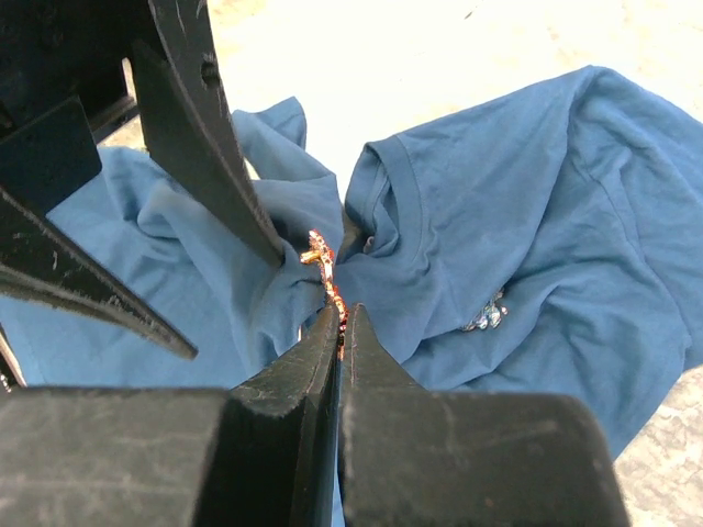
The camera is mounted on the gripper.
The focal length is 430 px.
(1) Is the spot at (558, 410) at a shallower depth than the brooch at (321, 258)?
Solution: Yes.
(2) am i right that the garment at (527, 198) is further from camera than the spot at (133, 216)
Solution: No.
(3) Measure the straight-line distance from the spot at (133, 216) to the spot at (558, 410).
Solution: Around 38.8 cm.
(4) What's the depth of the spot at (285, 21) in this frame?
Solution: Around 38.2 cm.
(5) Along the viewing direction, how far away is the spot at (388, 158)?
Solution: Around 32.3 cm.
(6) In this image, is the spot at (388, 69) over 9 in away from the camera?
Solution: Yes.
